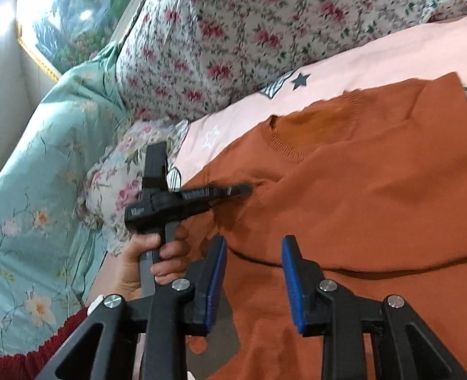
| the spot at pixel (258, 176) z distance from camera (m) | 0.33 |
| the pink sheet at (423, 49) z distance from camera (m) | 0.20 |
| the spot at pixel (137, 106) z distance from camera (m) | 0.69 |
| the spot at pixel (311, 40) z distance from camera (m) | 0.34 |
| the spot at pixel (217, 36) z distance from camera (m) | 0.39 |
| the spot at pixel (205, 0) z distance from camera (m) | 0.32 |
